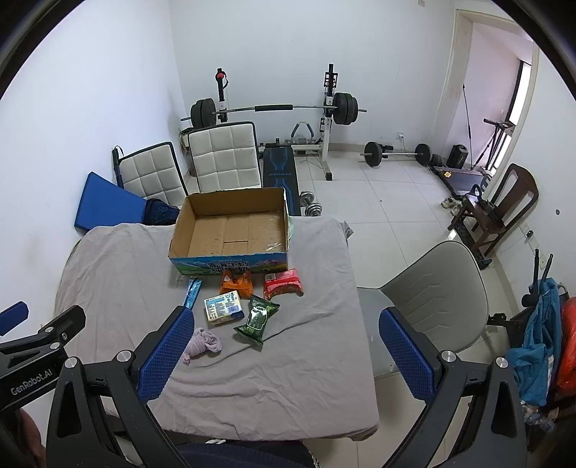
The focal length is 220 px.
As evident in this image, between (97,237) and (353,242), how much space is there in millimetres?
1579

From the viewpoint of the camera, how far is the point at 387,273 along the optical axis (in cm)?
142.4

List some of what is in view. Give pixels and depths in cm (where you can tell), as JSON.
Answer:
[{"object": "wooden chair", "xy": [503, 209]}, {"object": "empty cardboard box", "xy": [230, 230], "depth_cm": 71.8}, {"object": "grey chair", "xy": [432, 298], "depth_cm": 62.7}, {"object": "barbell rack", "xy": [277, 107], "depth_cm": 165.4}]

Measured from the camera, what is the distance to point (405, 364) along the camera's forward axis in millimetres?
82

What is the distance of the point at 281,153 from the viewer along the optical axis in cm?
195.5

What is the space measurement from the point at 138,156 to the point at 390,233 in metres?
1.84

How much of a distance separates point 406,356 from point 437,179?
9.430 feet

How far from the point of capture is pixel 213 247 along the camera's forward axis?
0.68 meters

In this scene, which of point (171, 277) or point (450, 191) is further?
point (450, 191)

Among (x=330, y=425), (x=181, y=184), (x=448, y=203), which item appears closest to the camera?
(x=330, y=425)

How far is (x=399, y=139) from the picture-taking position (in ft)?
7.31

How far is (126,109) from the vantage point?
3.058 feet

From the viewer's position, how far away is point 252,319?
50.3 centimetres

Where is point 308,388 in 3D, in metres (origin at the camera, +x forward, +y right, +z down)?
(0.436, 0.050, 0.338)

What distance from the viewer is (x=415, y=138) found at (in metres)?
2.21

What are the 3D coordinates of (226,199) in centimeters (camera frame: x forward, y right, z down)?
(70.2, -19.9, -14.4)

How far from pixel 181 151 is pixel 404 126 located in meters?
2.49

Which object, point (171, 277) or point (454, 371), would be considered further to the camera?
point (171, 277)
